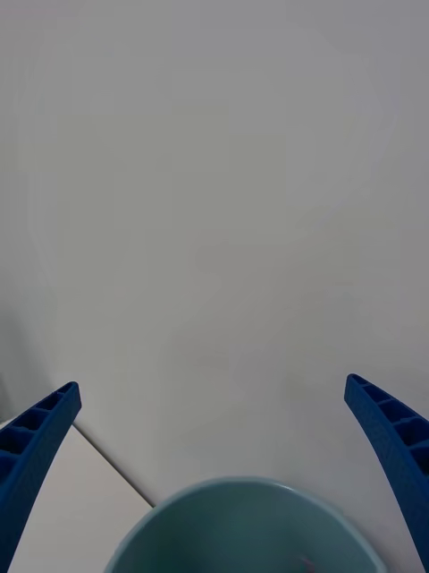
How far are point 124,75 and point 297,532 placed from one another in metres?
0.360

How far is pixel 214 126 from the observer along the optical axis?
8.83 inches

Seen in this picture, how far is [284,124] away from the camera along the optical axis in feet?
0.621

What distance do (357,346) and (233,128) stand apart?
14.7cm

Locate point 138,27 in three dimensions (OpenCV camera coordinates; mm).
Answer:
(-52, -188, 249)

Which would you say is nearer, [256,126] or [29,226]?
[256,126]

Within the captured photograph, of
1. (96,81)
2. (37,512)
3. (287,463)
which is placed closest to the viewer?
(287,463)

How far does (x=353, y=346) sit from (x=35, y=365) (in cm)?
73.8

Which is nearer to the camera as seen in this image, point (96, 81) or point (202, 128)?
point (202, 128)

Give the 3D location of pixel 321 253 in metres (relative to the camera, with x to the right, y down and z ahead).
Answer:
(0.061, -0.020, 0.196)

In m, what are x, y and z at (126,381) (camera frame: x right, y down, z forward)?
(-0.104, 0.114, 0.432)

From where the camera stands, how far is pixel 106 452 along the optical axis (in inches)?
22.46

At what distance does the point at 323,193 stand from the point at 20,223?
1.717 feet

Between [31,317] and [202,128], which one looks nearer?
[202,128]

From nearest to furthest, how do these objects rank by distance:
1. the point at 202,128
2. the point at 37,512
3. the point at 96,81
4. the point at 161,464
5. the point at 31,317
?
1. the point at 202,128
2. the point at 96,81
3. the point at 161,464
4. the point at 37,512
5. the point at 31,317

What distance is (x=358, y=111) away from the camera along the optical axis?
161 millimetres

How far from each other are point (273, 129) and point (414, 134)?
0.241 ft

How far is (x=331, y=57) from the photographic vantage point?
163mm

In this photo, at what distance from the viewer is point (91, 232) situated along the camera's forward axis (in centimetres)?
38.9

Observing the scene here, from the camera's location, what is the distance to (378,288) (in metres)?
0.178

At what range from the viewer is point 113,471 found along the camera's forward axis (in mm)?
545

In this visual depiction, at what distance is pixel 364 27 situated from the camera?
151 mm

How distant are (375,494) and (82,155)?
37.8 centimetres
